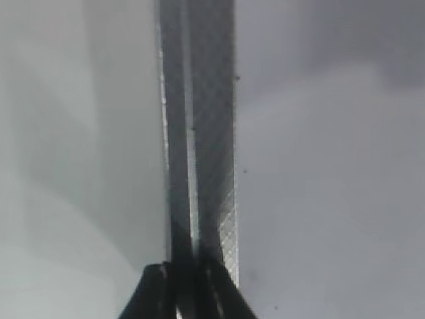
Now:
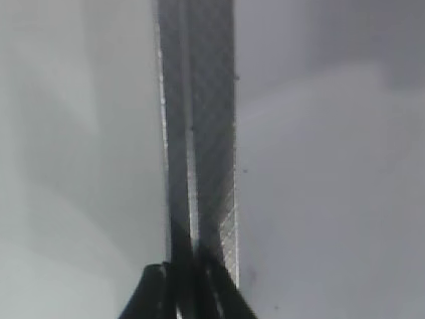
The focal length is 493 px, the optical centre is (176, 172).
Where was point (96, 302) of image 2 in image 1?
[97, 303]
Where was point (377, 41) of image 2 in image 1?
[375, 44]
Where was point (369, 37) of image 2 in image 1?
[367, 40]
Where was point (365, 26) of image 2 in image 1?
[363, 29]
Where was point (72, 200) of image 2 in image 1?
[73, 202]
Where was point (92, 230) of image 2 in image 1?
[93, 232]
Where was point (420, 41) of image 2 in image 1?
[418, 44]
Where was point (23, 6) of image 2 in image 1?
[25, 9]
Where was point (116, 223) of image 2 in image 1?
[116, 225]
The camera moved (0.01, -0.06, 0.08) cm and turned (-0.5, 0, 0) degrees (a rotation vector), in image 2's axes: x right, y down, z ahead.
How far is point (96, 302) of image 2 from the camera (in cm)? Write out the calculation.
In image 1: (97, 303)
Lens distortion: small
Without the rotation = (97, 303) rotated by (0.5, 0, 0) degrees = (97, 298)
Shift in y = 298 - 302 = -4 px, too small to triangulate
Depth by eye ≈ 15.0 cm
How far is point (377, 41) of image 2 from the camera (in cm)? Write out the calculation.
In image 1: (375, 44)
Lens distortion: small
Without the rotation = (375, 44) rotated by (0.5, 0, 0) degrees = (375, 39)
Shift in x = 375 - 377 = -2 px, too small to triangulate
Depth by eye ≈ 12.8 cm
